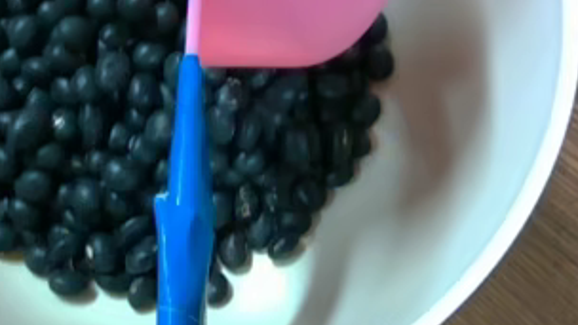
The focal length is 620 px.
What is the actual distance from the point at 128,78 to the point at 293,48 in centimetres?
6.7

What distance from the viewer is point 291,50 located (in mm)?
101

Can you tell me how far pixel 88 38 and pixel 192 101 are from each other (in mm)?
76

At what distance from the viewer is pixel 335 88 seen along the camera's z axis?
171 mm

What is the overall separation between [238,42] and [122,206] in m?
0.072

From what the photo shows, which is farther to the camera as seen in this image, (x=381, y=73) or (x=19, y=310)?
(x=381, y=73)

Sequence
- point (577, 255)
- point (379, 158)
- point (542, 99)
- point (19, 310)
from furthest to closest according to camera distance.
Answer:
1. point (577, 255)
2. point (379, 158)
3. point (19, 310)
4. point (542, 99)

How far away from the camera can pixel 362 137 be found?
0.562ft

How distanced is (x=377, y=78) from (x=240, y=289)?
0.225ft

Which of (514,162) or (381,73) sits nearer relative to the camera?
(514,162)

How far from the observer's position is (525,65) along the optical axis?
130mm

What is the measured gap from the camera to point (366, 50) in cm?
17.6

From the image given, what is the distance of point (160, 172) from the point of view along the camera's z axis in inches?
6.14

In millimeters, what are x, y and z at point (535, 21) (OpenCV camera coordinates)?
(46, -27, 128)

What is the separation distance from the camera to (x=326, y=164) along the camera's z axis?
16.9 centimetres

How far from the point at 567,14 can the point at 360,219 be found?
0.213ft

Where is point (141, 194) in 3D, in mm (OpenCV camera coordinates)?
(-38, 8, 156)

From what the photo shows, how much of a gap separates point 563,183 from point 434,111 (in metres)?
0.087

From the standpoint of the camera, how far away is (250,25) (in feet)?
0.316

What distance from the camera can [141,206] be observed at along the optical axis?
0.156 m

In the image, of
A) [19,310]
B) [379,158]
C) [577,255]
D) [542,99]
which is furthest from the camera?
[577,255]

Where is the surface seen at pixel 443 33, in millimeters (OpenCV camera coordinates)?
(36, -31, 156)
